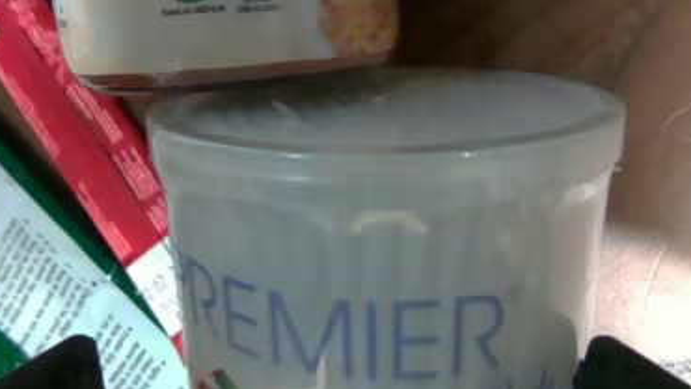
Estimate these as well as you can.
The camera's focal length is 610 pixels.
For the red sachet located at (41, 62) versus the point at (623, 25), the deeper object is the red sachet located at (41, 62).
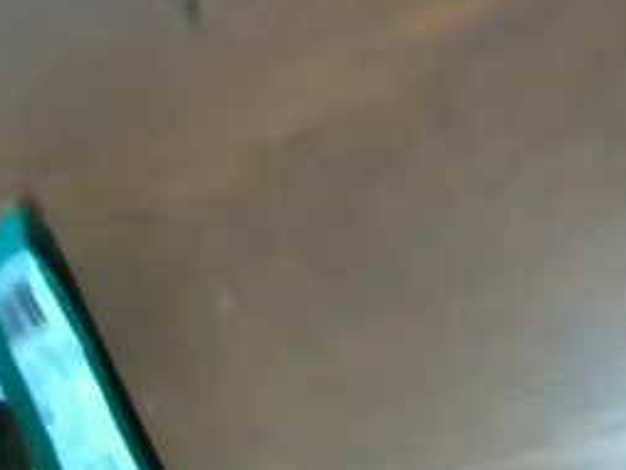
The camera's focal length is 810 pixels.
For the point at (171, 278) versus the point at (476, 223), the deeper object is the point at (171, 278).
